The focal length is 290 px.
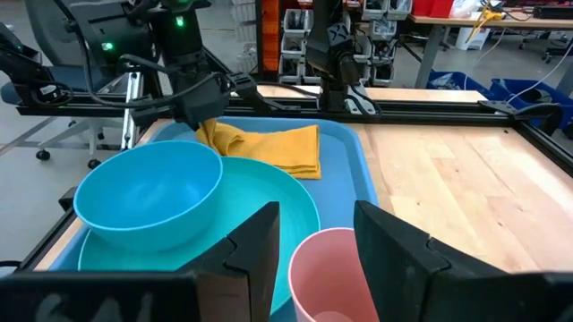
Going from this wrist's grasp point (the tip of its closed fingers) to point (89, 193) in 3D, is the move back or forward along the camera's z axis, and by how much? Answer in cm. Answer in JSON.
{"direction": "forward", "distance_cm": 19.0}

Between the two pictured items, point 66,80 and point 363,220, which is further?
point 66,80

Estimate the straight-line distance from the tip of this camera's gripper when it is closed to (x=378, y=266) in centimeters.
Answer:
3.3

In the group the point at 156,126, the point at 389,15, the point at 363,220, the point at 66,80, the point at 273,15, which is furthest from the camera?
the point at 273,15

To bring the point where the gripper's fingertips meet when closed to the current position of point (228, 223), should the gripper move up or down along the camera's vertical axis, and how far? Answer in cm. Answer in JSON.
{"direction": "down", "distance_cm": 5.5}

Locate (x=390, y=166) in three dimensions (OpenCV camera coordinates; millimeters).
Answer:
(167, 7, 468)

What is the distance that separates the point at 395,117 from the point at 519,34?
498.0cm

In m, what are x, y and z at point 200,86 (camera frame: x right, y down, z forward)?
(-0.109, -0.096, 0.363)

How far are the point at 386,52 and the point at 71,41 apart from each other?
2.08 metres

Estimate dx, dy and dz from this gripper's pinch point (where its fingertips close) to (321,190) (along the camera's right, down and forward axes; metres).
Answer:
(0.039, 0.022, 0.311)

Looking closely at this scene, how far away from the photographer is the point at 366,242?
9.1 cm

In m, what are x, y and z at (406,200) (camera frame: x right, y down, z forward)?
(0.168, 0.054, 0.406)

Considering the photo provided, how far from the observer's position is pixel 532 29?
1.85m

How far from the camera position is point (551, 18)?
191.6 centimetres

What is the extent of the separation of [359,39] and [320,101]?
172.2 cm

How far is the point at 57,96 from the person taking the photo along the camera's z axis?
59.5cm

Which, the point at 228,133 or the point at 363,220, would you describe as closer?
the point at 363,220

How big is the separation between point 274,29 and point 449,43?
2.86 meters

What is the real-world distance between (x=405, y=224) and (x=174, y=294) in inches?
2.60

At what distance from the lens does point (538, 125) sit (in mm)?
568

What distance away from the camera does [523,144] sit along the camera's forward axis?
528 mm

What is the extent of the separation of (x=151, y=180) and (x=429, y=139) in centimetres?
47.4

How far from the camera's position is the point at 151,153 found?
34.9 cm

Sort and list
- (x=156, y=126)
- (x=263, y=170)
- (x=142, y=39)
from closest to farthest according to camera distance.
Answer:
(x=142, y=39)
(x=263, y=170)
(x=156, y=126)

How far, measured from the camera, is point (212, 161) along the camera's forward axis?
0.34 m

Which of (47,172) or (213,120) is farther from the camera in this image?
(47,172)

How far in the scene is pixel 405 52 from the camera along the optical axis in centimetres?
373.6
